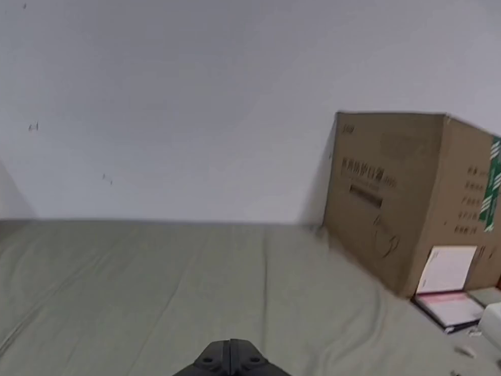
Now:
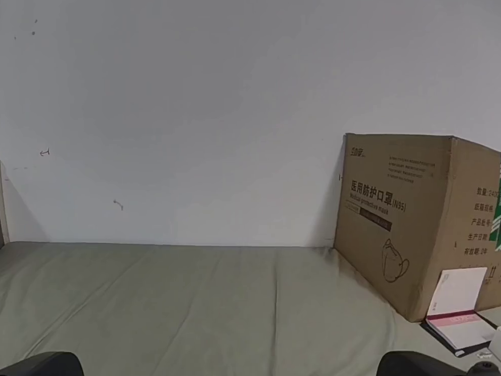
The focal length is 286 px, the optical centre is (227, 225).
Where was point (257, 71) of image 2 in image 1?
[250, 48]
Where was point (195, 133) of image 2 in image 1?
[186, 108]
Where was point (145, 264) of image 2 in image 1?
[135, 239]
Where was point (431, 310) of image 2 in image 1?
[420, 287]
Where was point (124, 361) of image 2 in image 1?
[114, 333]
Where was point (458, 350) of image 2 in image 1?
[448, 326]
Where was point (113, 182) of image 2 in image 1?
[102, 157]
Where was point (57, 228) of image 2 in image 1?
[45, 205]
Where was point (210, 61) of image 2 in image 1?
[202, 36]
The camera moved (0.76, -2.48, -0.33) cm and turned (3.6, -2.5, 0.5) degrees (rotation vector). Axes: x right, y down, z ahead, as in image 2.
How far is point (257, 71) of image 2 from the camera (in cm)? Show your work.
Same point in image 1: (250, 48)
Lens distortion: too large to triangulate
Estimated depth ≈ 99.5 cm
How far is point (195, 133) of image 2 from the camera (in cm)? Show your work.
Same point in image 1: (186, 108)
Lens distortion: too large to triangulate
Estimated depth ≈ 105.3 cm
